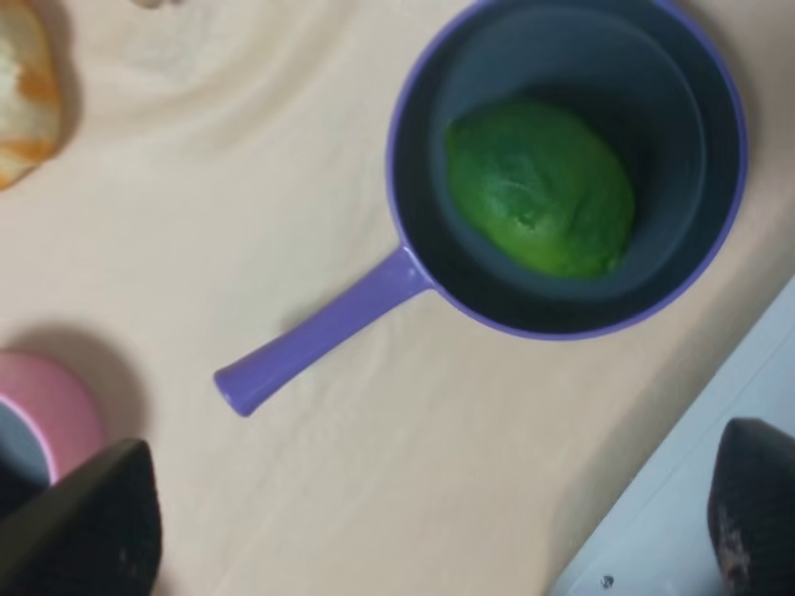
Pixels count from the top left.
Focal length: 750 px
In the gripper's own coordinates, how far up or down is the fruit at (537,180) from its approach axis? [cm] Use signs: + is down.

-0.9

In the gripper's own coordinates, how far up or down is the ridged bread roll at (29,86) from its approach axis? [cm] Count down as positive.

-3.4

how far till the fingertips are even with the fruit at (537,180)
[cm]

16.9

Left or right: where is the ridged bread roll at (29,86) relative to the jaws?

left

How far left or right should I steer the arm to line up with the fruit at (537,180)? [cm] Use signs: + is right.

+4.6

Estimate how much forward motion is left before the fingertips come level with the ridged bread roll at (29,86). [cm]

22.9

